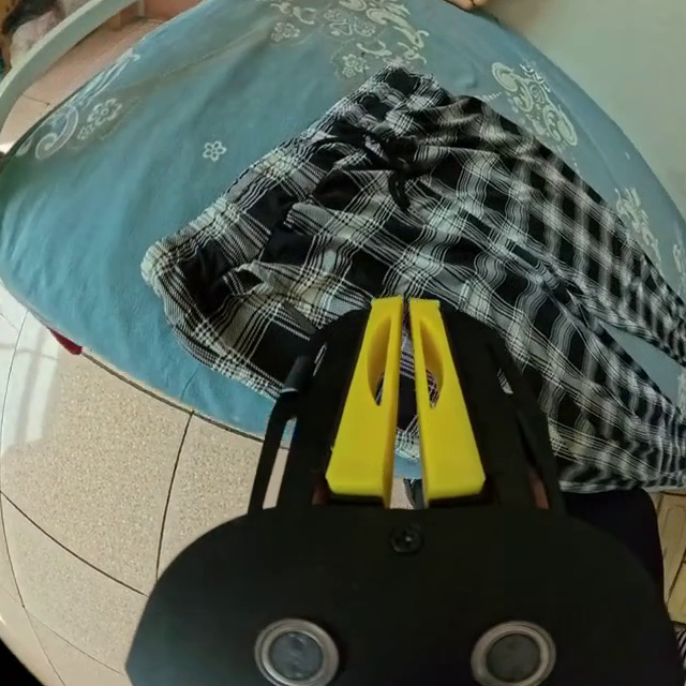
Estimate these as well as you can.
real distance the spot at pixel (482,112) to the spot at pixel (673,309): 0.777 meters
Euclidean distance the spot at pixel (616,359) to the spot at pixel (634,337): 0.111 meters
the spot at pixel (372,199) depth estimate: 0.298 meters
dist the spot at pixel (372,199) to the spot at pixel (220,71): 0.288 meters
